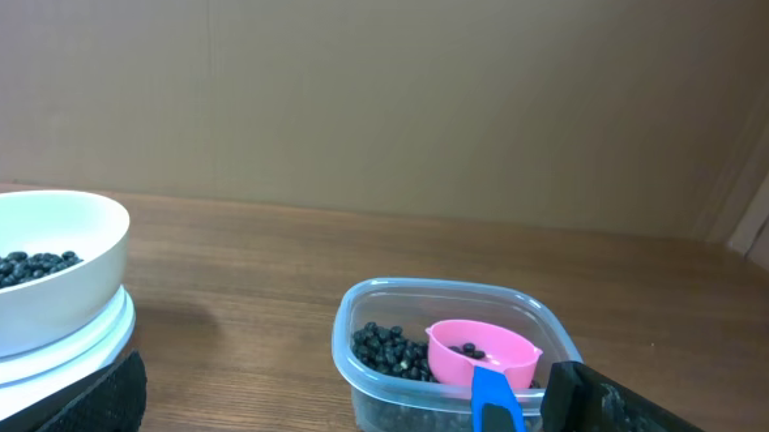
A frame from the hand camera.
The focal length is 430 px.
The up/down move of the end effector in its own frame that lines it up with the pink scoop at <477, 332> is 14 cm down.
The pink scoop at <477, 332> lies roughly 25 cm from the fingertips.
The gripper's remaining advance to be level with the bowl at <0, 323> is 13 cm.
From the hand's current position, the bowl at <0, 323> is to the left.
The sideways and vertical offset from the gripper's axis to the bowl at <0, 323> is 21 cm left and 9 cm down.
